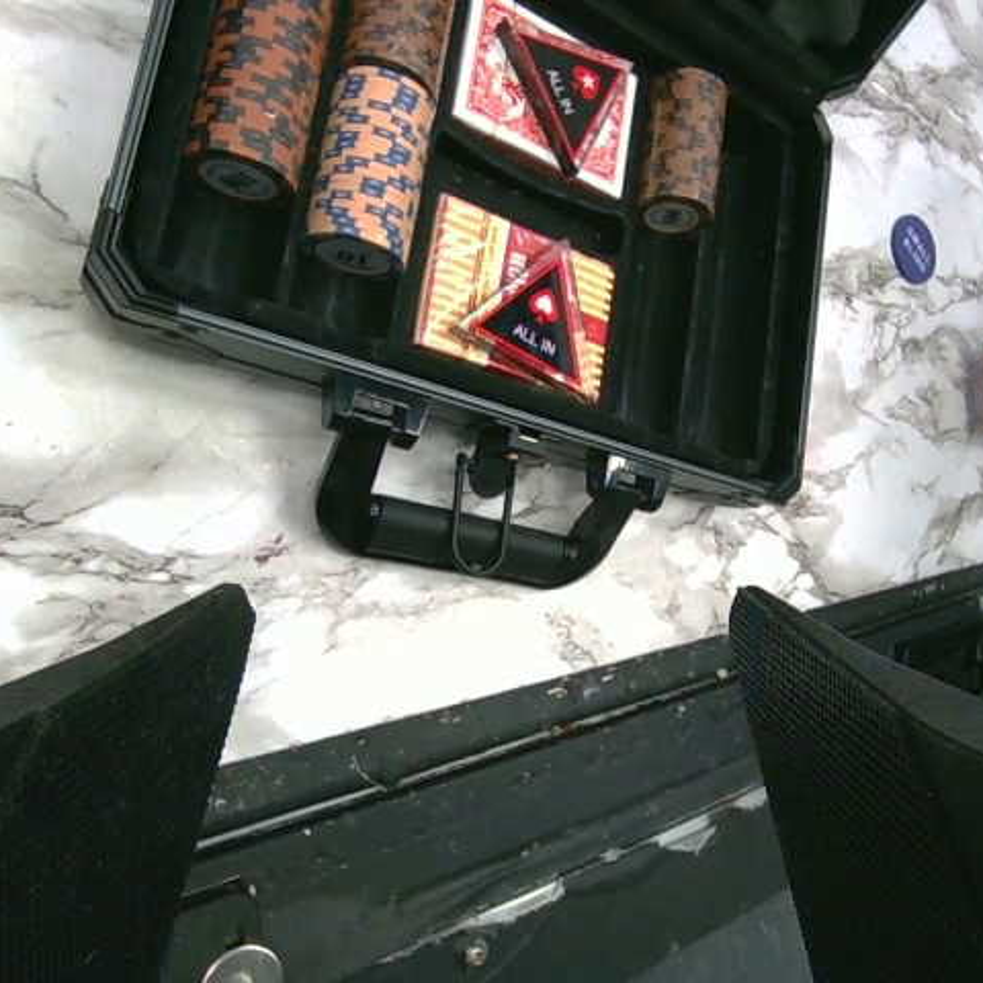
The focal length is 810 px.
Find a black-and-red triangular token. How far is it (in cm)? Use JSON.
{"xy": [570, 82], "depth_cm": 35.6}
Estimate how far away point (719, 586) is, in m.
0.437
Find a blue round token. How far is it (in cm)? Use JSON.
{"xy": [912, 236], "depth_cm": 54.9}
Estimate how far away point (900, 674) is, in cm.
9.9
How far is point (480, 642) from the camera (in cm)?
35.6
